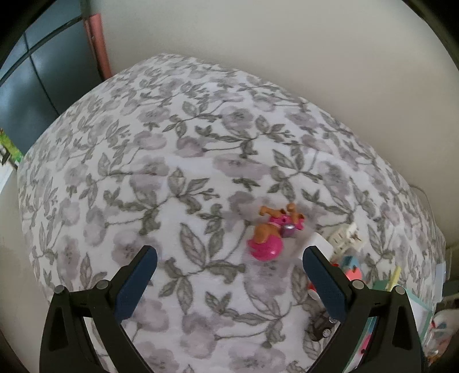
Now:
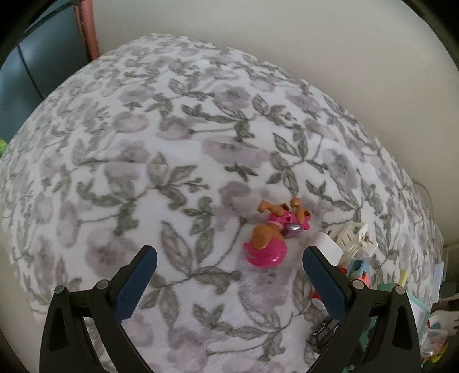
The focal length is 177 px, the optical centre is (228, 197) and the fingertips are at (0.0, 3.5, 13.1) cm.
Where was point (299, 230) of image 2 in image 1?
[293, 229]
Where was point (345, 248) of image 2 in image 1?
[337, 245]
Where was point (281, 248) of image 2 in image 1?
[278, 243]
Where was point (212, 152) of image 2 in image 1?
[222, 167]
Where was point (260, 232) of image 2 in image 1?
[259, 230]
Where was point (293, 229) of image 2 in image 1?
[288, 228]
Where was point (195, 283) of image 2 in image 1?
[208, 274]
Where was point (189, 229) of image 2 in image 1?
[203, 230]
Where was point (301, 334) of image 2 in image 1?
[300, 324]
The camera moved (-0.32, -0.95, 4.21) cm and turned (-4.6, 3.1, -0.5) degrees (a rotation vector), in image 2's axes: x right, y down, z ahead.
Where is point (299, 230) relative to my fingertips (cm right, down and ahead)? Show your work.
In image 1: (293, 229)
Lens distortion: small
Without the rotation = (293, 229) rotated by (4.6, -3.1, 0.5) degrees = (281, 215)
Disparity in x = 281 − 299 = -18 px
Pixels from centre = 281 − 228 = 53 px
Depth = (focal length × move right − pixels from centre × move ahead) ÷ disparity = (177 × (-0.32) − 53 × 4.21) ÷ (-18) = (-56.64 − 223.13) ÷ (-18) = -279.77 ÷ (-18) = 15.5 cm
Right of the camera ≈ 6.7 cm
Down from the camera ≈ 3.2 cm
From the fingertips = (right, down, depth) − fingertips = (6.7, 3.2, 15.5) − (0.0, 3.5, 13.1) = (6.7, -0.3, 2.4) cm
If I closed now, would that point be between the fingertips? no
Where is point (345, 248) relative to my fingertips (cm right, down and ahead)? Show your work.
In image 1: (337, 245)
Lens distortion: too large to triangulate
Estimated depth ≈ 15.8 cm
Right of the camera ≈ 12.9 cm
Down from the camera ≈ 5.6 cm
From the fingertips = (right, down, depth) − fingertips = (12.9, 5.6, 15.8) − (0.0, 3.5, 13.1) = (12.9, 2.1, 2.7) cm
If I closed now, would that point be between the fingertips? no
